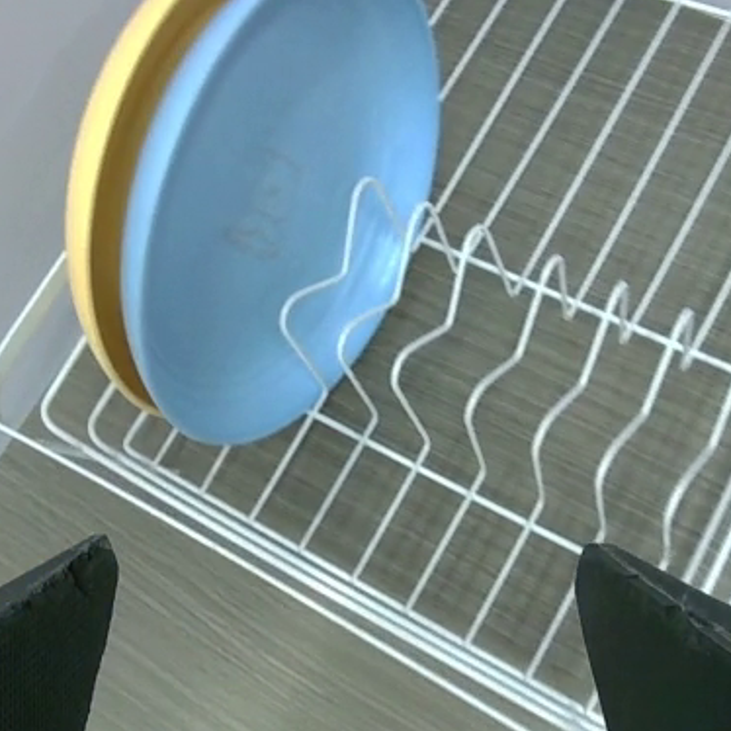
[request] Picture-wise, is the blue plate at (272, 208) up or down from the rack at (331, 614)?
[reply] up
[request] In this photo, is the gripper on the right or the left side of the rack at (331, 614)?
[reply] right
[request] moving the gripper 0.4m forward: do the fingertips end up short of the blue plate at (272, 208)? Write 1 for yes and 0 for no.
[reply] 0
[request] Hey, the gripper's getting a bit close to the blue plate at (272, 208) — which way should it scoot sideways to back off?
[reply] right
